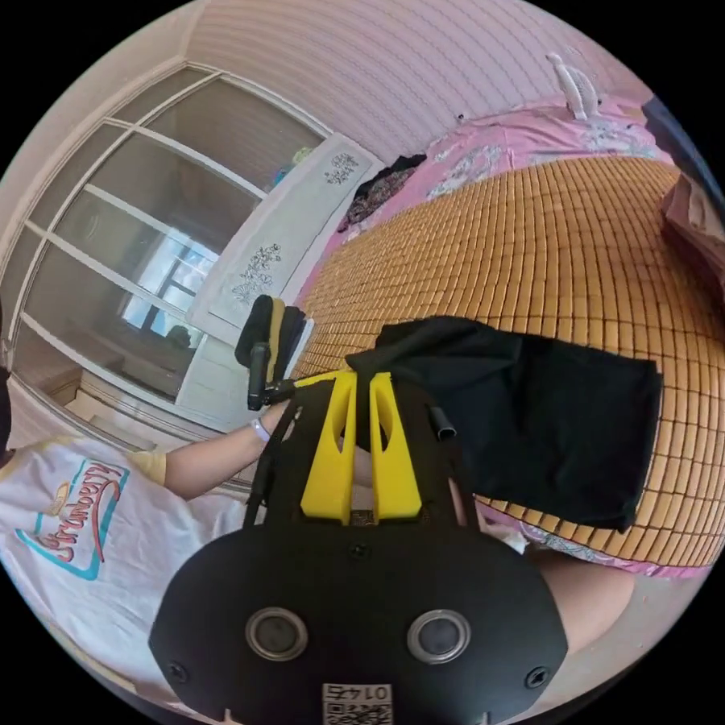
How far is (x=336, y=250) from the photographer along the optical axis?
1307 mm

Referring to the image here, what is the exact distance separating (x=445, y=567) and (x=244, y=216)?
1.90 metres

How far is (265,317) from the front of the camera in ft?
2.63

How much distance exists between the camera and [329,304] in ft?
3.23

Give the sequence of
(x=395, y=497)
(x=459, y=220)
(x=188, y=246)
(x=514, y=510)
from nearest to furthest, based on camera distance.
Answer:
1. (x=395, y=497)
2. (x=514, y=510)
3. (x=459, y=220)
4. (x=188, y=246)

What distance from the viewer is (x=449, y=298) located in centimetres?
47.3

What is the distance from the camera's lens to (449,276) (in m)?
0.51

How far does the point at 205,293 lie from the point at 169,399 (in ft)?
2.53

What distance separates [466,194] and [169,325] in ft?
5.74

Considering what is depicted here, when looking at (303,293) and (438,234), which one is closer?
(438,234)

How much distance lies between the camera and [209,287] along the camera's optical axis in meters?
1.16

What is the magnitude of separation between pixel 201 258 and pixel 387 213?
1.26 meters

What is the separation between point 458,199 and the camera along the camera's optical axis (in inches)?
24.37

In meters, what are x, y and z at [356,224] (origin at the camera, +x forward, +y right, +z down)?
(1.276, -0.036, -0.869)

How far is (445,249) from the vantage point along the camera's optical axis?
1.827 feet

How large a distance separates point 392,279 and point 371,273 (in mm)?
155

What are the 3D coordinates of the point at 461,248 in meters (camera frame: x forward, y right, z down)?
(0.514, 0.256, -0.297)

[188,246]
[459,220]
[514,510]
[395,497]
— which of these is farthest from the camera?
[188,246]

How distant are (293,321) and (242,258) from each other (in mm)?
785

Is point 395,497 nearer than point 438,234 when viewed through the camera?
Yes

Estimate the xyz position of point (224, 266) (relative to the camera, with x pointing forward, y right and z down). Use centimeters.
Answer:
(119.5, -86.5, -61.2)

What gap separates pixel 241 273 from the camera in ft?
4.11

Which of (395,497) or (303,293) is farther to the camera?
(303,293)
